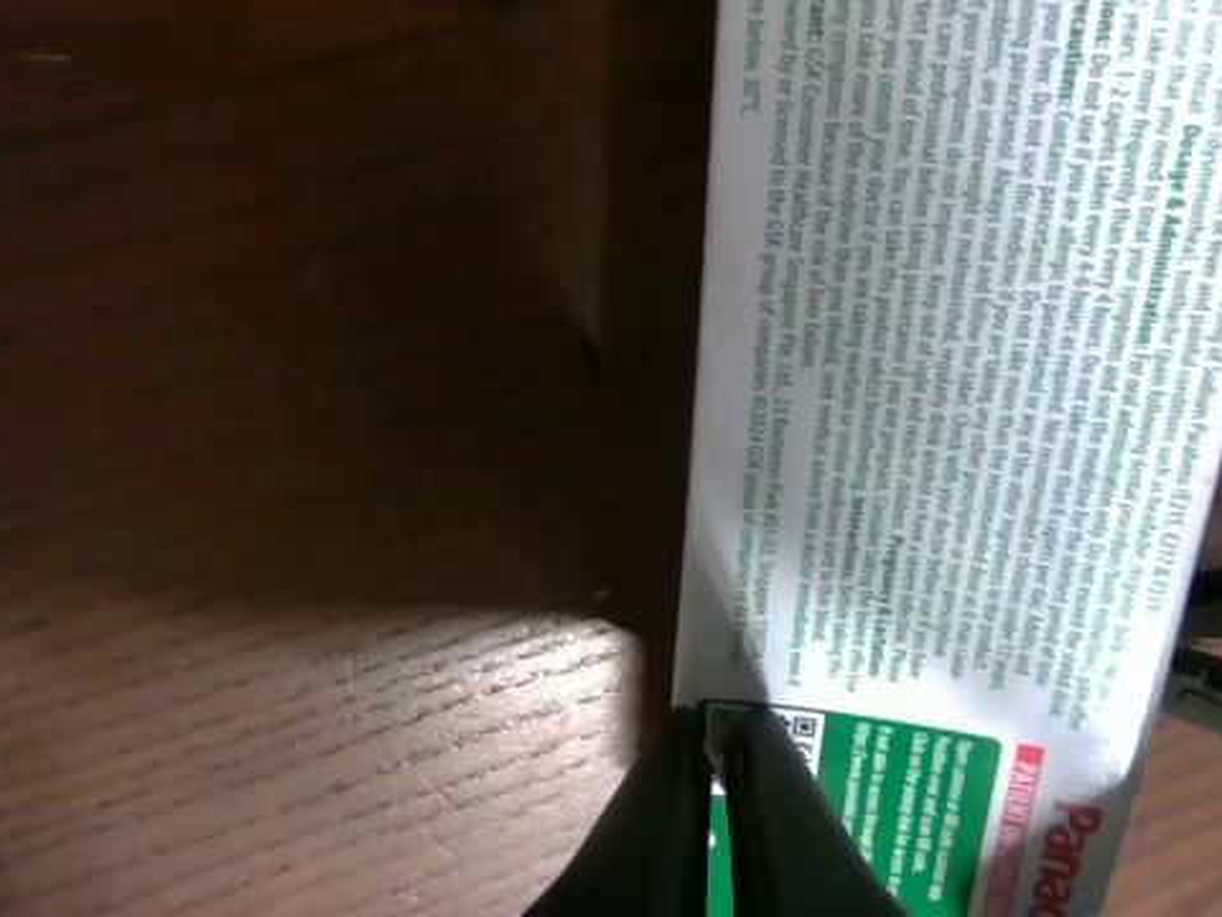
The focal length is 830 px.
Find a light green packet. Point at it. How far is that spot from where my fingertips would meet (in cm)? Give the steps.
Where the fingertips would meet: at (700, 753), depth ≈ 9.5 cm
Light green packet: at (999, 166), depth ≈ 7.5 cm
Ahead = object depth - fingertip depth = 7.5 - 9.5 = -2.0 cm
Right of the fingertips ≈ 2.7 cm
Down from the fingertips ≈ -6.0 cm
Total distance = √(ahead² + right² + down²) = √((-2.0)² + 2.7² + (-6.0)²) = 6.9 cm
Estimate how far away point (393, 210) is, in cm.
8.6
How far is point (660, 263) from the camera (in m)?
0.096
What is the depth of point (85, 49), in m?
0.075
